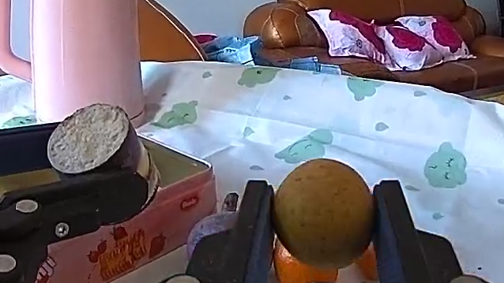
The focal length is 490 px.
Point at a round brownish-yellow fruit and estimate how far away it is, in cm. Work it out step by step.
Location: (323, 211)
Edges: (317, 268), (329, 160)
Apparent size = sqrt((329 - 317)^2 + (268 - 160)^2) = 109 px
True size ≈ 2.6 cm
Distance from the camera = focal length * true size / apparent size = 490 * 2.6 / 109 = 11.7 cm
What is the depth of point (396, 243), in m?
0.092
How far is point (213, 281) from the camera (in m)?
0.082
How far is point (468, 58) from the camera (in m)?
3.170
